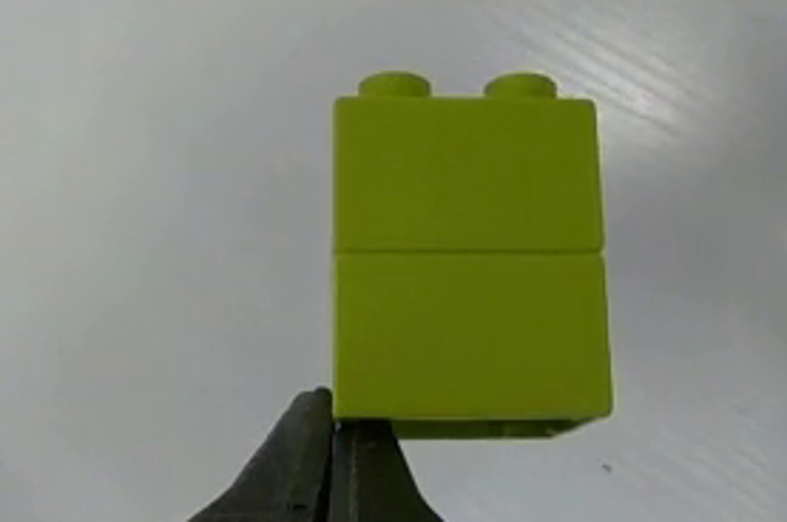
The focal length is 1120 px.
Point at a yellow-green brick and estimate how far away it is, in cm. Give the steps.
Position in the image: (467, 200)
Endpoints: (471, 97), (471, 432)
Size in the image = 432 − 97 = 335 px
Real size ≈ 3.9 cm
Distance = focal length × real size ÷ size in the image = 1120 × 3.9 ÷ 335 = 13.0 cm
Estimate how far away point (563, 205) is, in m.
0.128
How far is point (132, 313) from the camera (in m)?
0.398
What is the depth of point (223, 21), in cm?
38.3
